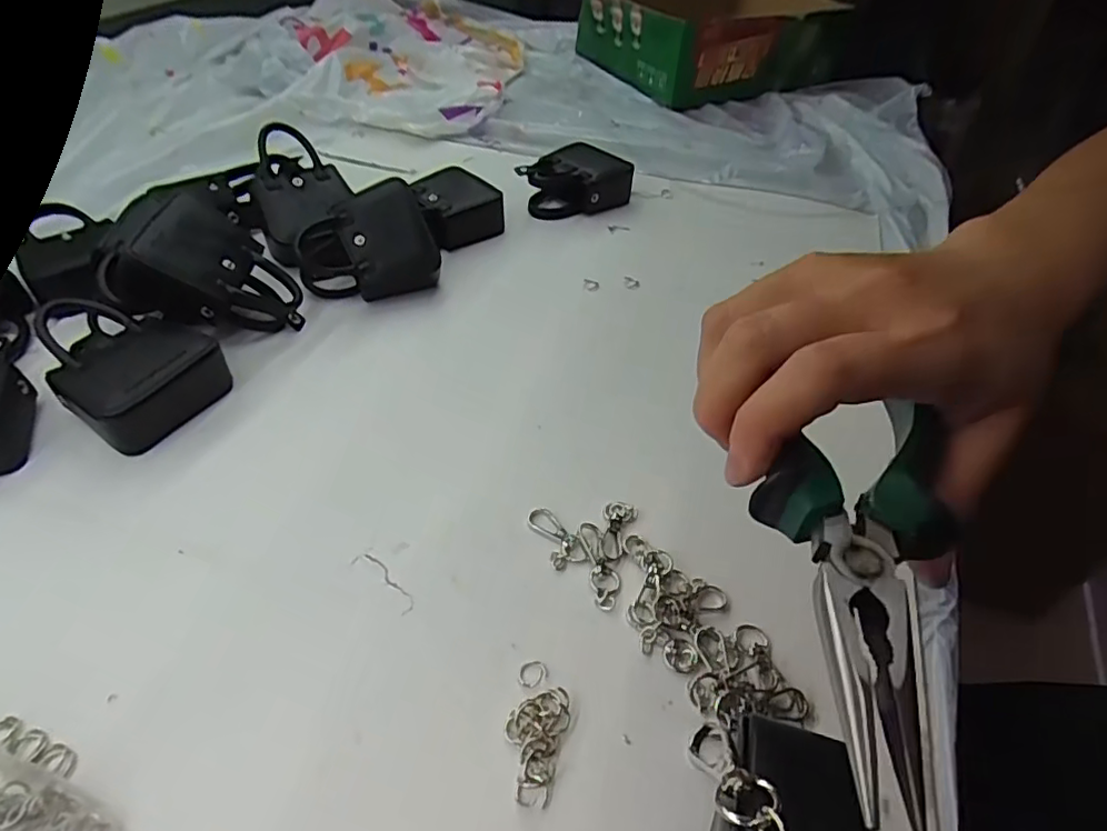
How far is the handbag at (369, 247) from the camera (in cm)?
46.0
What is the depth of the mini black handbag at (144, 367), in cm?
37.6
